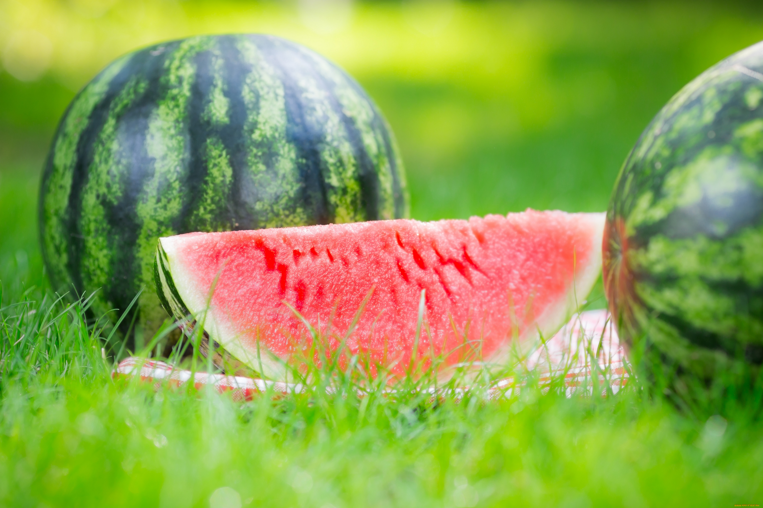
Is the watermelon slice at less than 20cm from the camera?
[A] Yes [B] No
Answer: [B] No
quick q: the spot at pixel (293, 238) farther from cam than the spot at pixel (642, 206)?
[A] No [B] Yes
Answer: [B] Yes
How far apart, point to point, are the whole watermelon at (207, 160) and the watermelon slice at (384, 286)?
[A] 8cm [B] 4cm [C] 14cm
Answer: [C] 14cm
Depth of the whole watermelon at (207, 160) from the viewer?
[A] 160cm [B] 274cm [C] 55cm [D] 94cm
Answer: [C] 55cm
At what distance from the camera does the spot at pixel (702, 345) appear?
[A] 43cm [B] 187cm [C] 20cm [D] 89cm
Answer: [A] 43cm
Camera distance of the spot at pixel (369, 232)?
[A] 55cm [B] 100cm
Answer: [A] 55cm
